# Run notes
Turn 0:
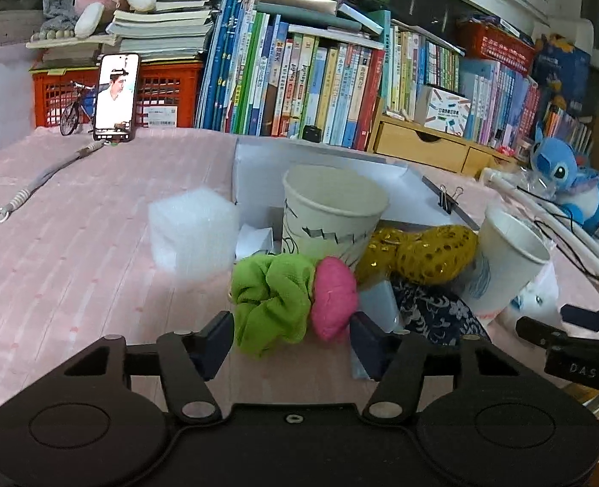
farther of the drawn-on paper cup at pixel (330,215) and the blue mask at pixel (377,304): blue mask
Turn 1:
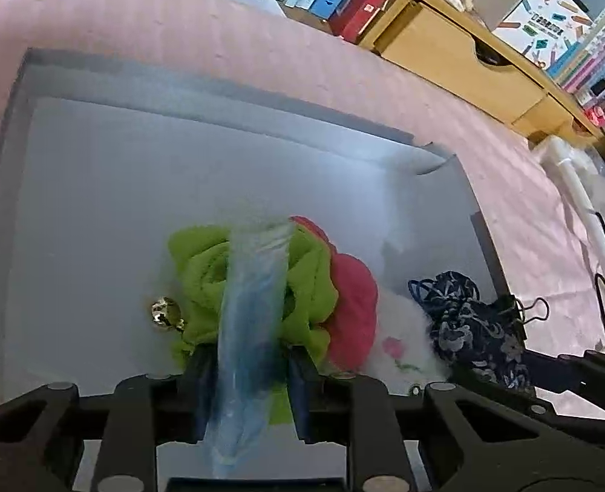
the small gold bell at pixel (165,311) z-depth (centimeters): 17.5
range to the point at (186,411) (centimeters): 9.0
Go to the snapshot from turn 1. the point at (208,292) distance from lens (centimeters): 14.5
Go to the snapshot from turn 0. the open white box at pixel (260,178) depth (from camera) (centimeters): 41.3
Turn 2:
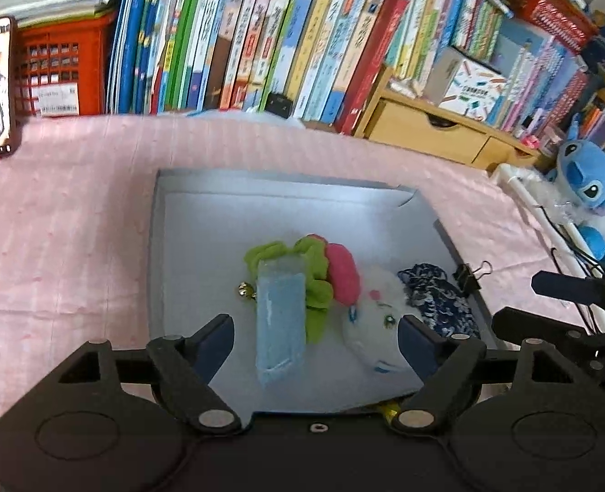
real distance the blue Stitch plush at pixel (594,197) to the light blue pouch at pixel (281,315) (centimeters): 66.3
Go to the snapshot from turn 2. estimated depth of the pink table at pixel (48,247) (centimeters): 23.1
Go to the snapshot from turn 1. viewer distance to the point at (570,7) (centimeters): 38.3
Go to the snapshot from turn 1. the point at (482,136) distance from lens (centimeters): 45.8
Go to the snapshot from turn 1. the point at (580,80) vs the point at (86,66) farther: point at (580,80)
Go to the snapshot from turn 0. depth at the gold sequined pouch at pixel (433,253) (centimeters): 21.1
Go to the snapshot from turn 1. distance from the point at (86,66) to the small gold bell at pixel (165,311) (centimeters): 12.6
